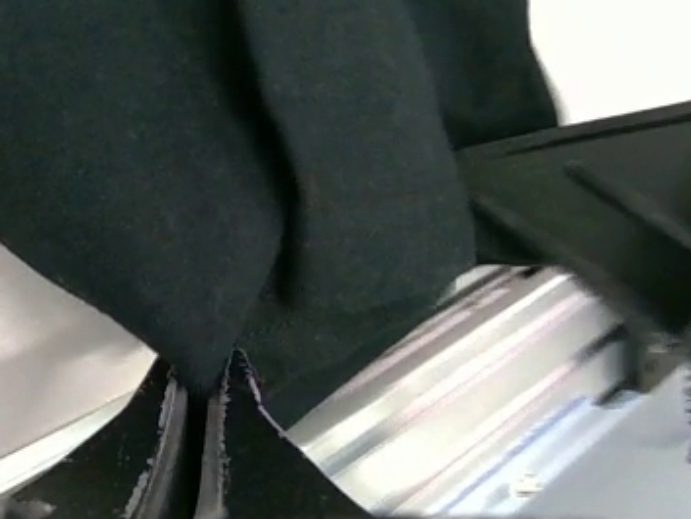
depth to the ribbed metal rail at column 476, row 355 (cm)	29.4
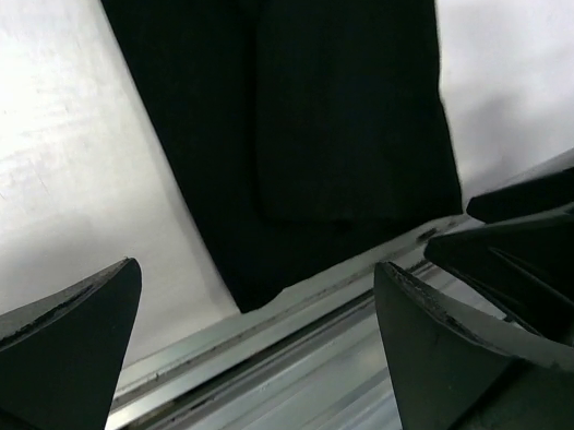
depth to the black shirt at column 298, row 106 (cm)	22.9
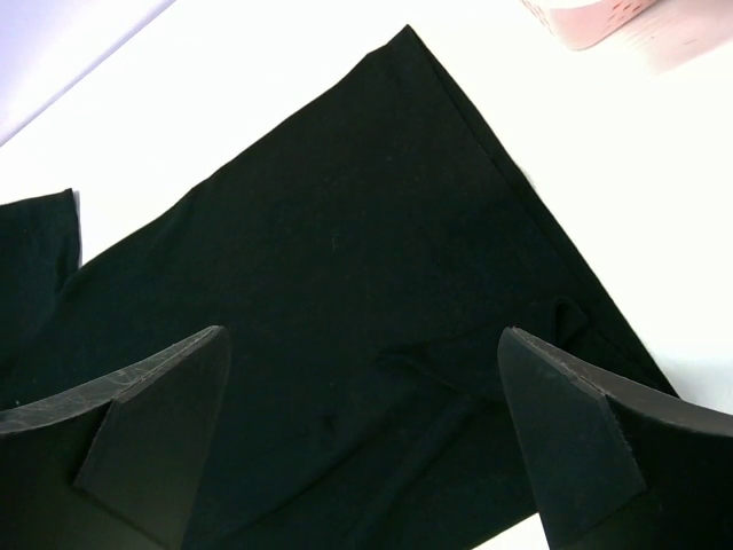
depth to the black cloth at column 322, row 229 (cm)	35.8
